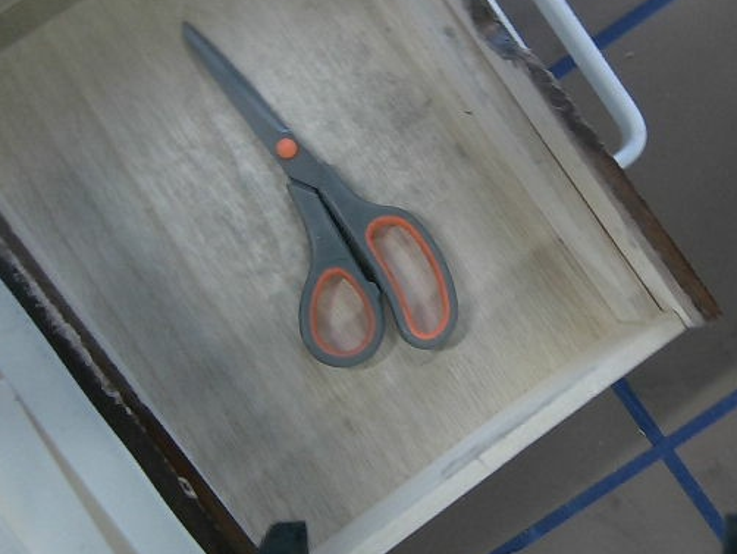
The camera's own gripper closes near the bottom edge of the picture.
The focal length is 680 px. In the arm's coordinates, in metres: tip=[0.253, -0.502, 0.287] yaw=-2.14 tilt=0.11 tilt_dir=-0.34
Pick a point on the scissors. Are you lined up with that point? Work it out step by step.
Scissors: pixel (356, 232)
Where the gripper would land: (497, 401)
Gap right in the image ≈ -0.066 m
Gap up in the image ≈ 0.085 m
Image right, in the arm's axes = (cos(yaw), sin(yaw)) = (cos(-2.14), sin(-2.14)) = (-0.539, -0.842)
Image up, in the arm's axes = (-sin(yaw), cos(yaw)) = (0.842, -0.539)
Move = gap right * image right + gap up * image up = -0.066 * (-0.539, -0.842) + 0.085 * (0.842, -0.539) = (0.107, 0.010) m
New position = tip + move = (0.253, -0.502) + (0.107, 0.010) = (0.360, -0.492) m
Distance to move = sqrt(0.107^2 + 0.010^2) = 0.107 m
Lined up (within 0.02 m)? 0.107 >= 0.02, so no
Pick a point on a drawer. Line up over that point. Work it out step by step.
Drawer: pixel (150, 240)
Where the gripper would land: (497, 401)
Gap right in the image ≈ -0.166 m
Gap up in the image ≈ 0.083 m
Image right, in the arm's axes = (cos(yaw), sin(yaw)) = (cos(-2.14), sin(-2.14)) = (-0.539, -0.842)
Image up, in the arm's axes = (-sin(yaw), cos(yaw)) = (0.842, -0.539)
Move = gap right * image right + gap up * image up = -0.166 * (-0.539, -0.842) + 0.083 * (0.842, -0.539) = (0.159, 0.095) m
New position = tip + move = (0.253, -0.502) + (0.159, 0.095) = (0.412, -0.407) m
Distance to move = sqrt(0.159^2 + 0.095^2) = 0.185 m
Lined up already (within 0.02 m)? 0.185 >= 0.02, so no
